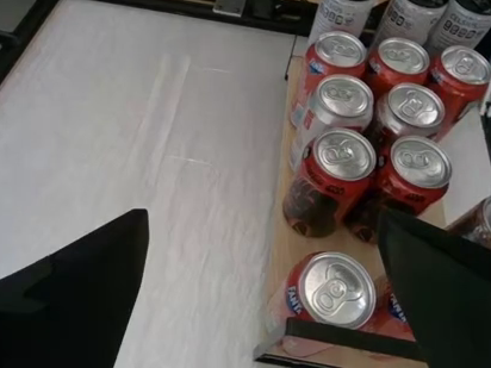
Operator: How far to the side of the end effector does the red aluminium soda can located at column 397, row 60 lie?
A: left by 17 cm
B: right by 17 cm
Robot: B
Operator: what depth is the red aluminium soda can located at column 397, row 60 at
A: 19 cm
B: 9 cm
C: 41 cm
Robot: C
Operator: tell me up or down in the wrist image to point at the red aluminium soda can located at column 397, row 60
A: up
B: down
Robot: A
